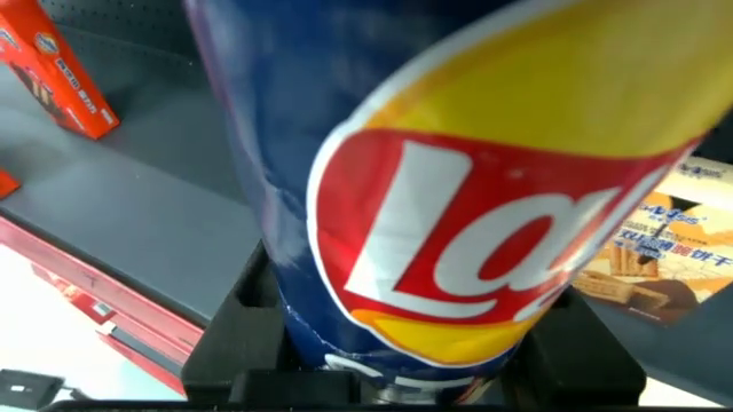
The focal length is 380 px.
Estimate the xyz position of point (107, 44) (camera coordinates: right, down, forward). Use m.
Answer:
(-0.448, -0.291, 0.668)

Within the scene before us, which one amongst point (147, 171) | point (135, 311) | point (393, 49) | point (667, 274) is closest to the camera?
point (393, 49)

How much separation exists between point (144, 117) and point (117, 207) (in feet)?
0.596

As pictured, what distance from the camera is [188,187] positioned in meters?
0.457

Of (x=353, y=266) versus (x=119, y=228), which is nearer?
(x=353, y=266)

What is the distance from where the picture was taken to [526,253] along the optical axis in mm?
49

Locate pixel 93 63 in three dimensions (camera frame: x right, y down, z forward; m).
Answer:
(-0.466, -0.253, 0.660)

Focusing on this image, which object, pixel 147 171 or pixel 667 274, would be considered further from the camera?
pixel 147 171

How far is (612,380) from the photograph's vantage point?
0.224 feet

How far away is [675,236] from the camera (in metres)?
0.227

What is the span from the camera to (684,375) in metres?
0.285

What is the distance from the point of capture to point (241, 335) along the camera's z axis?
0.078 meters

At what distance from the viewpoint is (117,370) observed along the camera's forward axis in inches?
51.06

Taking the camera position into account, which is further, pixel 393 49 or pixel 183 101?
pixel 183 101

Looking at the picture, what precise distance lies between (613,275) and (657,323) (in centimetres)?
8.4

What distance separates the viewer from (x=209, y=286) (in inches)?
14.33

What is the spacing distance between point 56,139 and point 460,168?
67.0 centimetres

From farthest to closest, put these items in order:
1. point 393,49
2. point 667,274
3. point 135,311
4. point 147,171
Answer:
point 147,171 → point 135,311 → point 667,274 → point 393,49

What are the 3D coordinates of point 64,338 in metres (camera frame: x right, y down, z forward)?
(-1.072, 0.477, 1.374)

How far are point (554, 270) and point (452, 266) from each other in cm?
1.6

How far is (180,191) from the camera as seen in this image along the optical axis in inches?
17.78

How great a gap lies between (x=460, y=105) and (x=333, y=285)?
0.034m

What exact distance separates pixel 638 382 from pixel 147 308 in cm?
39.1
